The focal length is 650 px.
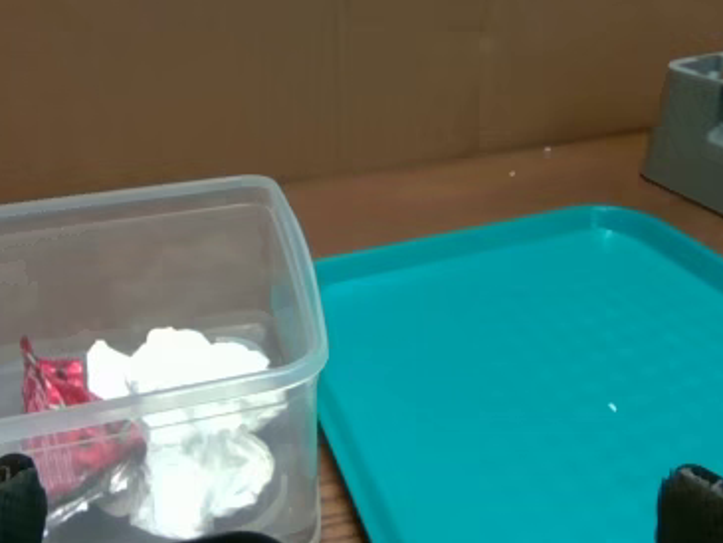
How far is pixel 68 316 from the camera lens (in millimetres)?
373

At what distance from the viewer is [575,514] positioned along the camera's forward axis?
0.287 meters

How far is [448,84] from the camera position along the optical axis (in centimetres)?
61.6

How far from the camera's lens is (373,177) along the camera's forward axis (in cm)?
62.3

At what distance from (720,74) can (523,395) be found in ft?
1.369

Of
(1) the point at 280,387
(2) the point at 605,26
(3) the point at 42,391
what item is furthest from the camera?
(2) the point at 605,26

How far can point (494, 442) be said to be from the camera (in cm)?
32.5

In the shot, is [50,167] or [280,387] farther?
[50,167]

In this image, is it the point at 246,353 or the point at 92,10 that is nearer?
the point at 246,353

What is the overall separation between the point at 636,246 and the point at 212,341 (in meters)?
0.319

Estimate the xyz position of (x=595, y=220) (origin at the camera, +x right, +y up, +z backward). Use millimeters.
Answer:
(185, 40, -511)

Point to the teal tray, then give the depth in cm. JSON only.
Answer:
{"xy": [512, 460], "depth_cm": 31.5}

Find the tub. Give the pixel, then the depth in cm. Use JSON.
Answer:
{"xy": [214, 232], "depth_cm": 36.7}

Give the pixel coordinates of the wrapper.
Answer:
[60, 393]

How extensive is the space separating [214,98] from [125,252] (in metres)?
0.246

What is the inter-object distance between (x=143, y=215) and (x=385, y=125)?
1.051 ft

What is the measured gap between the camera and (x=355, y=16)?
56.1 cm

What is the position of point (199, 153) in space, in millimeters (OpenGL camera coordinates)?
(-148, 107, -583)

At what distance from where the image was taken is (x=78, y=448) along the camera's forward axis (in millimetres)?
217

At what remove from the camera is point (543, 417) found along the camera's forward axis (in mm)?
339
